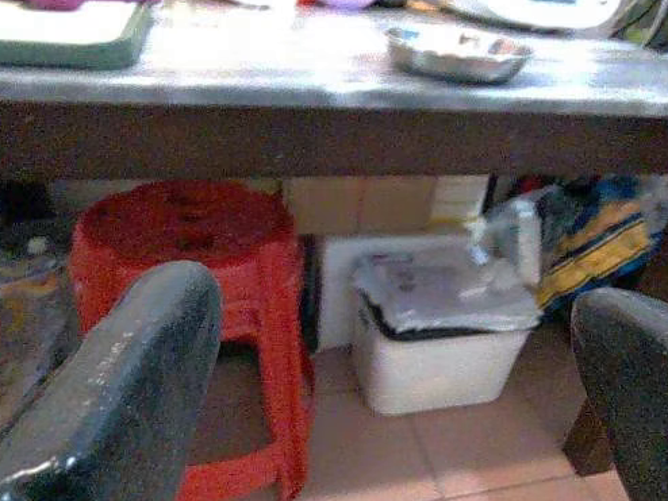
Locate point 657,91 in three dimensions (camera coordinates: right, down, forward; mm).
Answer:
(352, -174, 573)

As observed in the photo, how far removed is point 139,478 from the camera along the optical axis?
0.07 meters

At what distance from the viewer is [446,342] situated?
1.01m

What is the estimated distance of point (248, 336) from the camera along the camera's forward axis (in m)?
0.78

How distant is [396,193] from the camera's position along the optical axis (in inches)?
43.76

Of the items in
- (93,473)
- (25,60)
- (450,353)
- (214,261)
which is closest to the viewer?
(93,473)

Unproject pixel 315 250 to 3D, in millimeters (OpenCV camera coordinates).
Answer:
(-37, 1, 1155)

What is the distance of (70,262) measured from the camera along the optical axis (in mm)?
745

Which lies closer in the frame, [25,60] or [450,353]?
[25,60]

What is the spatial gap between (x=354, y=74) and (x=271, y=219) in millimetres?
318

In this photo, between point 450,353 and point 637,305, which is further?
point 450,353

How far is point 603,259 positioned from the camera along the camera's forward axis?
1045 millimetres

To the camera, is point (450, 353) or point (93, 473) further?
point (450, 353)

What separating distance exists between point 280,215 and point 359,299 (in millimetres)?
320

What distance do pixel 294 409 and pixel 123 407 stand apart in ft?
2.69

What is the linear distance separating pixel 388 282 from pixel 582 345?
0.94 meters

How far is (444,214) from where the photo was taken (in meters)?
1.20

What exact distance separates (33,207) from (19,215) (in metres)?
0.03

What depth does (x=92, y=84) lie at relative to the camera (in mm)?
441

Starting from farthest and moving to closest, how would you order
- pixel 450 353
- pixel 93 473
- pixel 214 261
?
pixel 450 353 → pixel 214 261 → pixel 93 473

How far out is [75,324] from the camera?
931 mm

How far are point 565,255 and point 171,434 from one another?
1147mm

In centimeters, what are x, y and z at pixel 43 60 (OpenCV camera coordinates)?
(-23.0, -15.1, 44.6)
